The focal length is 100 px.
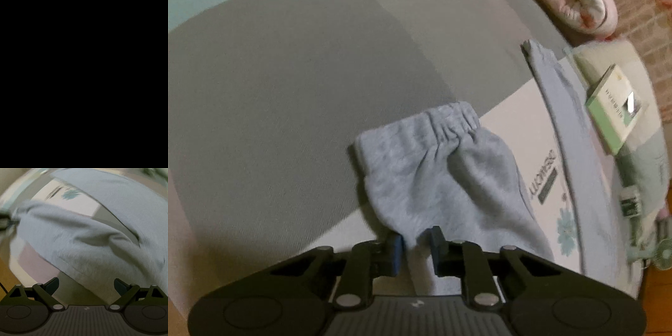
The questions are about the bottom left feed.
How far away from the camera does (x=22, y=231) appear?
0.29 meters

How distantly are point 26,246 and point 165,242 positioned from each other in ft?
1.27

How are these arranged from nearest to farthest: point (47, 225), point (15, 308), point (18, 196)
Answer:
point (15, 308)
point (47, 225)
point (18, 196)

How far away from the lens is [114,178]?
29.7 cm

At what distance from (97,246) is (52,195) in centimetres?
29.0

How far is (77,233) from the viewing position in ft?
0.76

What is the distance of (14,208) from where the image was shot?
37.6 cm

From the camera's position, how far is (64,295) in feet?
0.63

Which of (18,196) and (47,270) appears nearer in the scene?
(47,270)

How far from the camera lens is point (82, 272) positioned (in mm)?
200

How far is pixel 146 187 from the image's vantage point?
9.98 inches

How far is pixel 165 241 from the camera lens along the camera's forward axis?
0.18m

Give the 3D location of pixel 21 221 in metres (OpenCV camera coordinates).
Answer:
(-0.244, -0.121, 0.306)

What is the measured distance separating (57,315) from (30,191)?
59.8 cm

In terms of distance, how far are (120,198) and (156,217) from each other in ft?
0.40

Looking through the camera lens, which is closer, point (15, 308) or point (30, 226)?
point (15, 308)

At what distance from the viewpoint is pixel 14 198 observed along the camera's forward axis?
43.2 cm

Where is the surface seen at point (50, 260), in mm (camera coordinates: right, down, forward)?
(-82, 20, 224)

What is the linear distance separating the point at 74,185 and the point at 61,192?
59 mm

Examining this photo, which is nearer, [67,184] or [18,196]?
[67,184]

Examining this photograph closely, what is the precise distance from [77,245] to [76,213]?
10.5cm

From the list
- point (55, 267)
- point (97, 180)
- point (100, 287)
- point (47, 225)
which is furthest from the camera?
point (97, 180)

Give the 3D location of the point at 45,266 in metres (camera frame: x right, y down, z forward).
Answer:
(-0.096, 0.036, 0.222)
